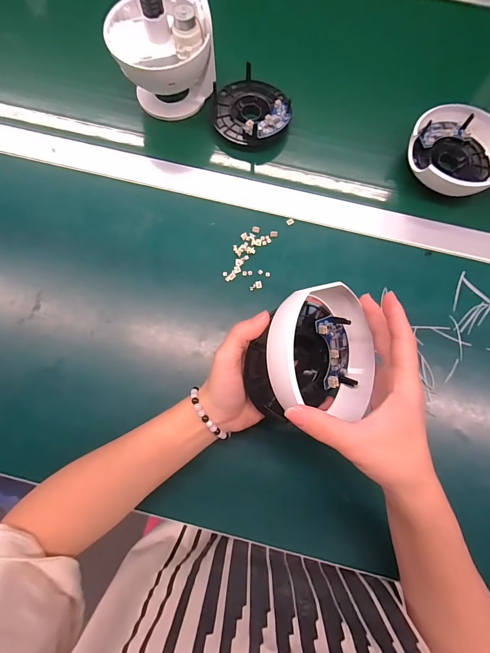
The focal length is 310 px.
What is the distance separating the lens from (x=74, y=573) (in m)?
0.243

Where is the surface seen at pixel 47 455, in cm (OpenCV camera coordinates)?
(-19.3, 12.6, 30.2)

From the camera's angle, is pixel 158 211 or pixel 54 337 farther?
pixel 158 211

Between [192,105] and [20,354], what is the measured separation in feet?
1.254

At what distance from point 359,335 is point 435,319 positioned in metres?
0.133

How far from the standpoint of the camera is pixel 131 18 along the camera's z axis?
1.217 ft

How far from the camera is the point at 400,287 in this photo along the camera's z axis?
358 mm

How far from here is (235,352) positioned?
0.236 metres

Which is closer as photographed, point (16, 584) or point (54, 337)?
point (16, 584)

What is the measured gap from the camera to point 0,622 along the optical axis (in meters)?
0.175

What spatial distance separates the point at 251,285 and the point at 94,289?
0.590 feet

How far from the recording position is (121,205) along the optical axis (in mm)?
378

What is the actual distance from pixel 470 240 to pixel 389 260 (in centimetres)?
13.6

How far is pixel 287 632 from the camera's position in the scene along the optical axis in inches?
7.91

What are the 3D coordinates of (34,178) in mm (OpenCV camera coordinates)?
(-261, -183, 383)

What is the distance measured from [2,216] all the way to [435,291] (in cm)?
52.4

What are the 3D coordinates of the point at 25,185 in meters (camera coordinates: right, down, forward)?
(-0.271, -0.175, 0.383)

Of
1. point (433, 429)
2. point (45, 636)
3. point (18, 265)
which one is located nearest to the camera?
point (45, 636)

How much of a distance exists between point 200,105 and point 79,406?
409 millimetres

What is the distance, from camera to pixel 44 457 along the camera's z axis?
304mm

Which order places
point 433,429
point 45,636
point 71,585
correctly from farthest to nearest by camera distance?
point 433,429 → point 71,585 → point 45,636

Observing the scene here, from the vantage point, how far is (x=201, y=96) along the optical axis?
415mm
